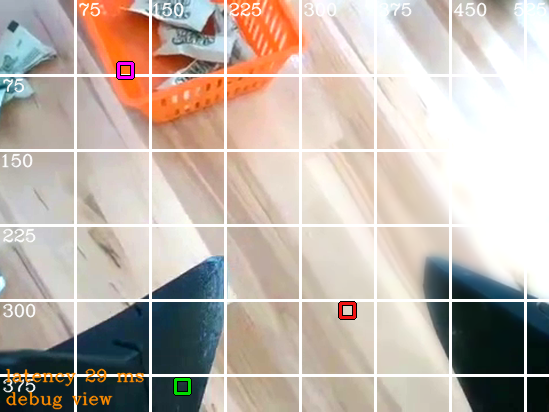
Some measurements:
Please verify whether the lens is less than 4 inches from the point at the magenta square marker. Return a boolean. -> False
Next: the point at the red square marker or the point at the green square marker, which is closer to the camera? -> The point at the green square marker
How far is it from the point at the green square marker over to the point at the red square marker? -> ~7.2 inches
